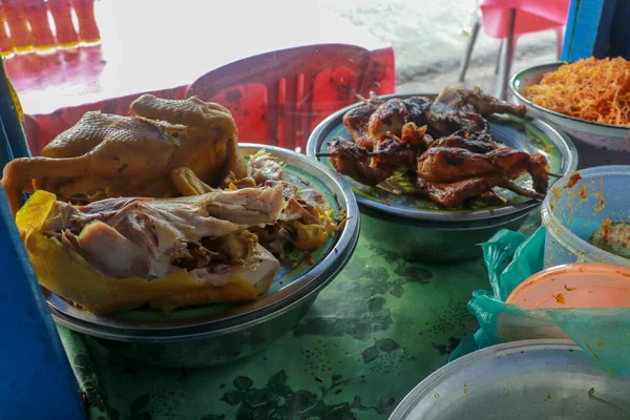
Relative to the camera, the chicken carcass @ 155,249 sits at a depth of 66.9 cm.
